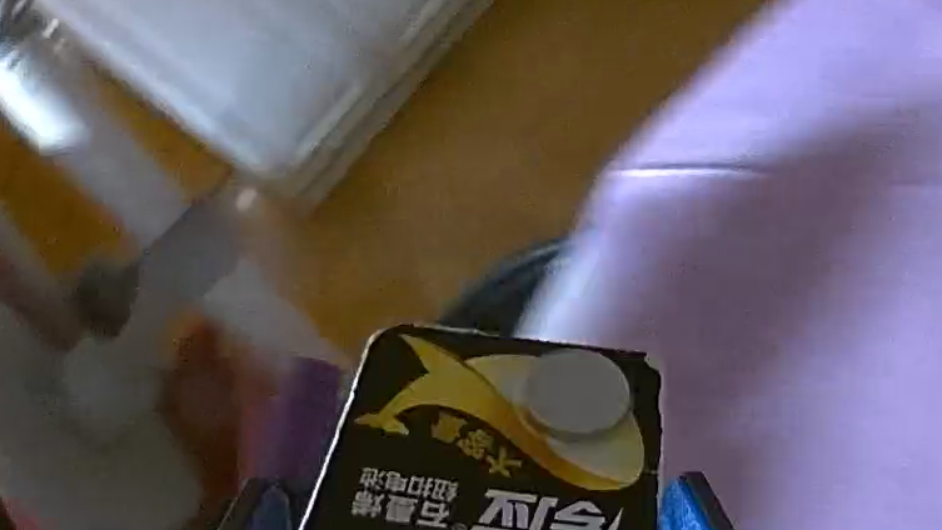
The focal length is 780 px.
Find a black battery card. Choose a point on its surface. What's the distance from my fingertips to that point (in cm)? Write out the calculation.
Where the fingertips would meet: pixel (468, 527), depth ≈ 12.9 cm
Black battery card: pixel (491, 468), depth ≈ 11.4 cm
Ahead = object depth - fingertip depth = 11.4 - 12.9 = -1.5 cm
Right of the fingertips ≈ 0.3 cm
Down from the fingertips ≈ -1.4 cm
Total distance = √(ahead² + right² + down²) = √((-1.5)² + 0.3² + (-1.4)²) = 2.1 cm
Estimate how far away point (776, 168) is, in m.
0.265
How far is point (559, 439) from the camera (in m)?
0.117
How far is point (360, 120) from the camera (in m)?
2.004
